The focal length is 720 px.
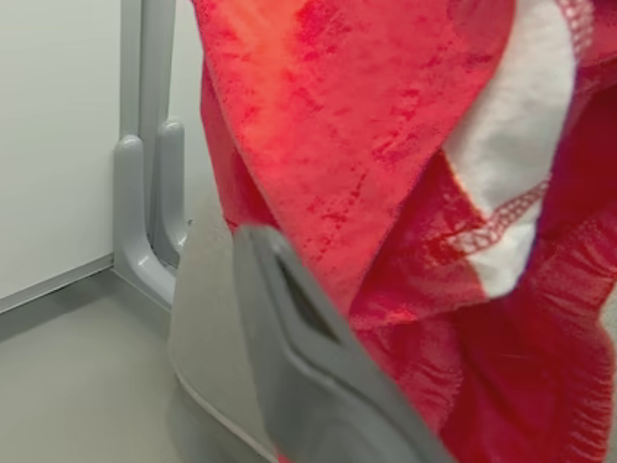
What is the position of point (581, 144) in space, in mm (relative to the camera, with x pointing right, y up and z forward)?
(63, 21, 200)

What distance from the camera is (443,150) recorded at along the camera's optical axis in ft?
0.569

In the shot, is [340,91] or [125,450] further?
[125,450]

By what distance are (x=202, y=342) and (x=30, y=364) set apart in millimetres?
308

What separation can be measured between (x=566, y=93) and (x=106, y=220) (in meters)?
0.767

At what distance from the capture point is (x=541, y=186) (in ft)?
0.580

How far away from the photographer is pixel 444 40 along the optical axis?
6.91 inches

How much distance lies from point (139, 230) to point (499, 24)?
0.768 m

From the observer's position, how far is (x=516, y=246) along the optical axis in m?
0.175

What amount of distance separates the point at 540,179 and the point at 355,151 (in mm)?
39

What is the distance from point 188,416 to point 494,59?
68.9 cm

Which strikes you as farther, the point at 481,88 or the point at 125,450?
the point at 125,450

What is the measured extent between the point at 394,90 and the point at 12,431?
0.677m

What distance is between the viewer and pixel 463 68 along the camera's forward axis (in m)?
0.172

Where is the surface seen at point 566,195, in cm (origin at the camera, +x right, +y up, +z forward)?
(6.0, 0.8, 20.1)

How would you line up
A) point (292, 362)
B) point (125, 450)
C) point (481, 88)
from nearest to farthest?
1. point (292, 362)
2. point (481, 88)
3. point (125, 450)

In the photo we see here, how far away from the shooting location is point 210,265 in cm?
61.0

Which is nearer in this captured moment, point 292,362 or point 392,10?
point 292,362

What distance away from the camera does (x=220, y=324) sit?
0.603 meters

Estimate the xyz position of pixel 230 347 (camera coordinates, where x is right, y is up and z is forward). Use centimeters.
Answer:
(-6.2, -9.8, 60.5)

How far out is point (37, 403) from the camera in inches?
29.95

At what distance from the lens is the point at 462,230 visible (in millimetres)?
174

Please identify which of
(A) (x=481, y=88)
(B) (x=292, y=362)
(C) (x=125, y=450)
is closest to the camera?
(B) (x=292, y=362)
